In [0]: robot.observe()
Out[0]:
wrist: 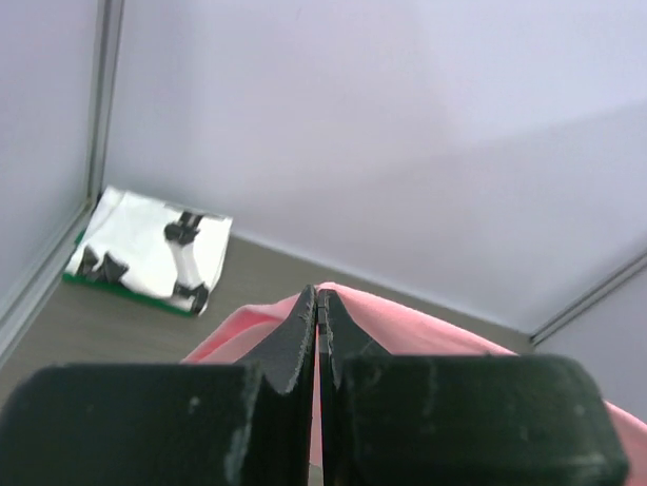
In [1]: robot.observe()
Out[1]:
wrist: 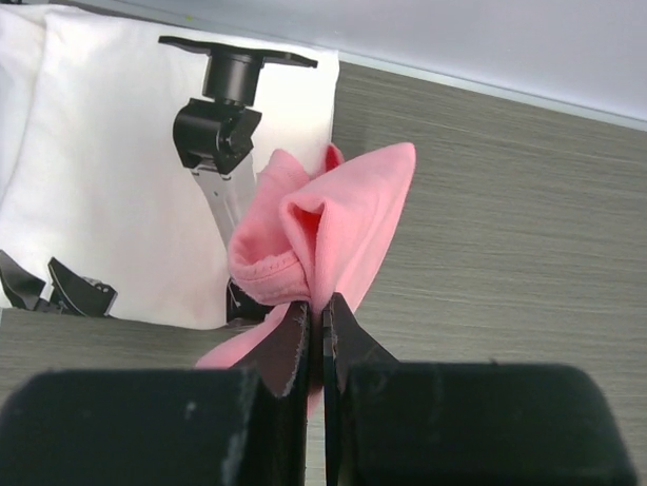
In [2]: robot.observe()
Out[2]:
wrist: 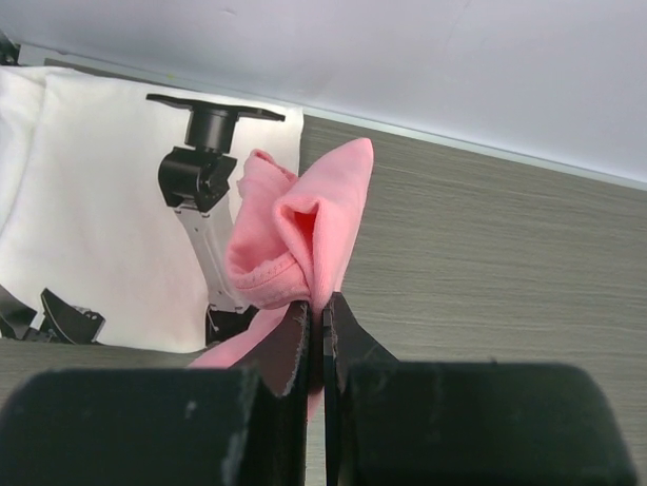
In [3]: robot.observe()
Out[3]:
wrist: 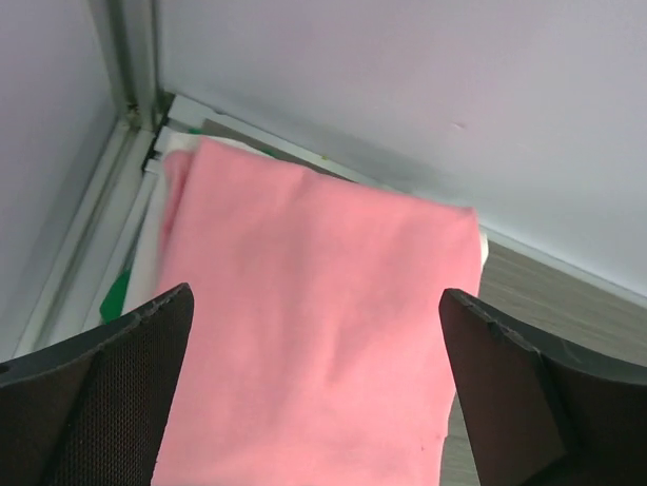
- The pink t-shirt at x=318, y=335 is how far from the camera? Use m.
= 0.251
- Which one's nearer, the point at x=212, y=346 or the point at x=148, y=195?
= point at x=212, y=346
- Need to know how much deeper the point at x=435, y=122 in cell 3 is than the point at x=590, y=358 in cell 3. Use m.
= 0.175
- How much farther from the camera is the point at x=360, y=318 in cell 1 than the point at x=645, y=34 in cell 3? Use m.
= 0.229
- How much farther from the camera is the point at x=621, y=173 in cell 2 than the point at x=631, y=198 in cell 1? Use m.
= 0.109
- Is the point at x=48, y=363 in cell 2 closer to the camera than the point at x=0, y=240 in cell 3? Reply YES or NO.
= NO
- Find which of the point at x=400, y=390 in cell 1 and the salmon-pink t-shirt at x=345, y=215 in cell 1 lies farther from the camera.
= salmon-pink t-shirt at x=345, y=215 in cell 1
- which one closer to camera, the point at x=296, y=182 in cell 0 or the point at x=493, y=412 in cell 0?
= point at x=493, y=412 in cell 0
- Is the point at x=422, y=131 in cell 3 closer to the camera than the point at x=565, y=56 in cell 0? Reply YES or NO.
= YES
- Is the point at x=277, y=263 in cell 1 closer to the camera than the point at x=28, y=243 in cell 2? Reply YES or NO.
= YES
